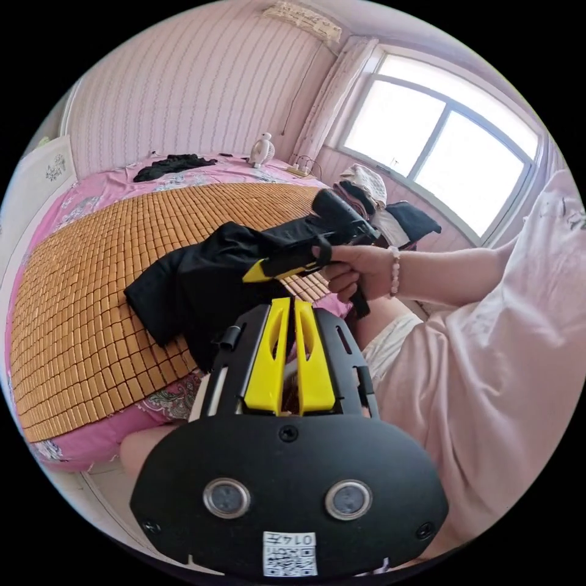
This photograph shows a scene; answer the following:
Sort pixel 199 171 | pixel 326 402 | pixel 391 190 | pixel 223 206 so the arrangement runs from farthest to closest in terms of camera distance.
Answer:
pixel 391 190 > pixel 199 171 > pixel 223 206 > pixel 326 402

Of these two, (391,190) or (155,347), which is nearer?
(155,347)

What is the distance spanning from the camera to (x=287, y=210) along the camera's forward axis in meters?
0.908

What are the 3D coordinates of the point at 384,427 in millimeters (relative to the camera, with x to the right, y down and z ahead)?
(31, 46, 46)

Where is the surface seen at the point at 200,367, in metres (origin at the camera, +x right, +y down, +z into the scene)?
(-0.196, 0.142, 0.305)

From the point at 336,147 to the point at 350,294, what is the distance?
9.693ft

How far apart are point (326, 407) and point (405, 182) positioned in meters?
2.581

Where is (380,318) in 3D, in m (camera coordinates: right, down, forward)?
(0.270, 0.066, 0.511)

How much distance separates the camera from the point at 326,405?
0.198ft

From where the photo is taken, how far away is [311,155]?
2.102 m

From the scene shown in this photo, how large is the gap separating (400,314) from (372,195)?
79.5 cm

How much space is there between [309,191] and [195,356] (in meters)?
1.466

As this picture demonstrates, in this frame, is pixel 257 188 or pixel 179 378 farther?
pixel 257 188

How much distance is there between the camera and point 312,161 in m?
2.149

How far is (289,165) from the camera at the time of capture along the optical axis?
1.817 metres

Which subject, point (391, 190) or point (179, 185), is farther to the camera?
point (391, 190)

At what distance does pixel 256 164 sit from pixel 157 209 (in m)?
1.207

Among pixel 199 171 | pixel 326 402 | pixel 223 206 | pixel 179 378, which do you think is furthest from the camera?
pixel 199 171

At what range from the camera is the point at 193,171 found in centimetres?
97.7

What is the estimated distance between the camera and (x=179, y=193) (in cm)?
72.0

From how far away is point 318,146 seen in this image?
6.540 ft

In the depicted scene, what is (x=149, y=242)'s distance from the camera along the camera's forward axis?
457mm

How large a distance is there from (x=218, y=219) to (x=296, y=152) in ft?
8.230
